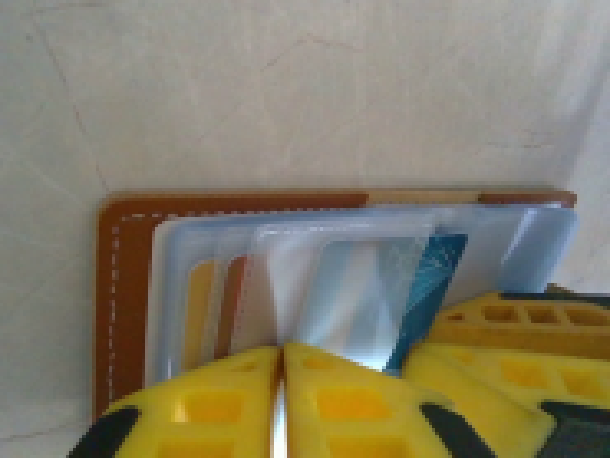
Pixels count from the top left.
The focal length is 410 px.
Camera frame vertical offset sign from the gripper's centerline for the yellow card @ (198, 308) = up
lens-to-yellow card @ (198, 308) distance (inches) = 3.2
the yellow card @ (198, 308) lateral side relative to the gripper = left
